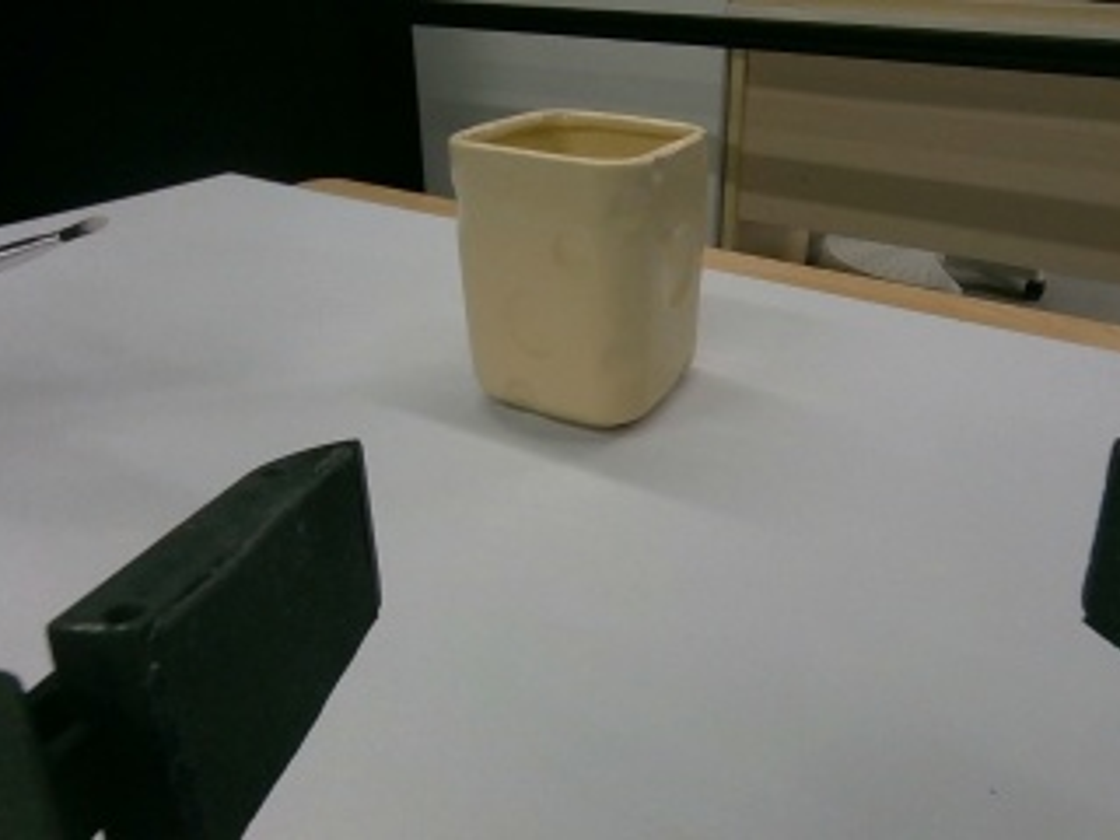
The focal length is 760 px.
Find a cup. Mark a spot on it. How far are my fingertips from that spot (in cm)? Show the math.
Where the fingertips would meet: pixel (723, 463), depth ≈ 11.2 cm
Cup: pixel (579, 264), depth ≈ 26.8 cm
Ahead = object depth − fingertip depth = 26.8 − 11.2 = 15.6 cm
Right of the fingertips ≈ -3.9 cm
Down from the fingertips ≈ -6.1 cm
Distance = √(ahead² + right² + down²) = √(15.6² + (-3.9)² + (-6.1)²) = 17.2 cm
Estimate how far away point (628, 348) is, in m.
0.289
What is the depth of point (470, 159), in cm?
26.9
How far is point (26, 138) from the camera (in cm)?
116.5
